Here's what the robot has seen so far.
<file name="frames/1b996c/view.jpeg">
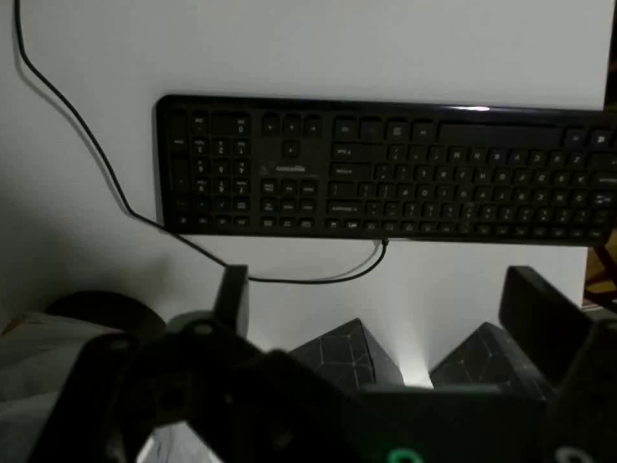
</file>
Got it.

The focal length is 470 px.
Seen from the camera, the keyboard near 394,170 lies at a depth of 45.0 cm.
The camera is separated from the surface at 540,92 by 43.7 cm.
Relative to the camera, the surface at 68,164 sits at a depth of 44.7 cm.
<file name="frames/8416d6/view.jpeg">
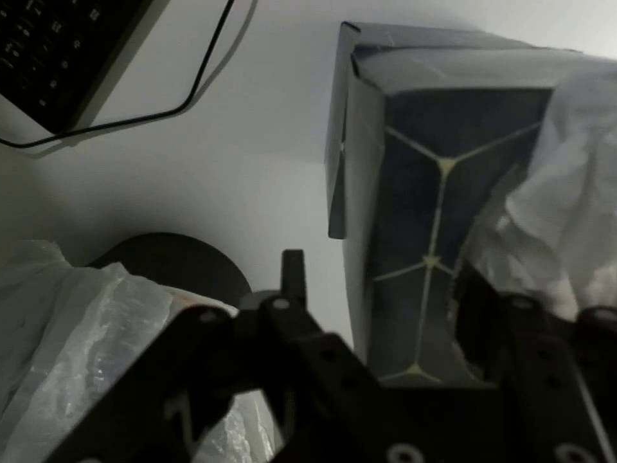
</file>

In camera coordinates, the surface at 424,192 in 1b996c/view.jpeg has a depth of 46.3 cm.
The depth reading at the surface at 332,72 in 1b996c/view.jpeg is 41.7 cm.
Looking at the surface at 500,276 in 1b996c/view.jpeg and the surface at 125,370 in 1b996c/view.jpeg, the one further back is the surface at 500,276 in 1b996c/view.jpeg.
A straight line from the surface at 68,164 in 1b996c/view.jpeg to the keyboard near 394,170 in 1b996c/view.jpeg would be 31.5 cm long.
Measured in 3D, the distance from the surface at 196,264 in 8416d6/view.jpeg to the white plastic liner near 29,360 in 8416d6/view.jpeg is 19.7 cm.
